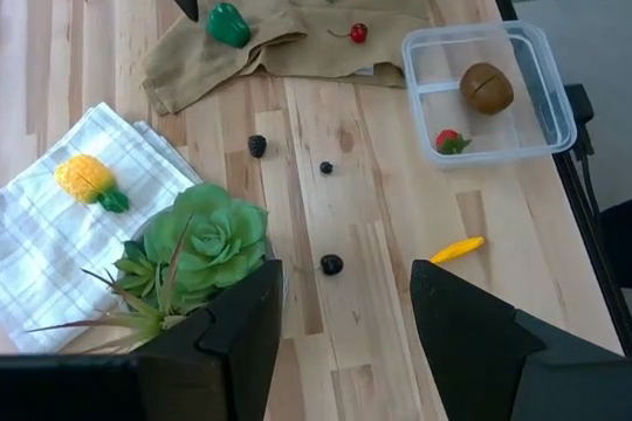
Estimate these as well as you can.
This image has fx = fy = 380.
| distance, fingertips to the potted succulent at 201,239 | 20.6 cm. |
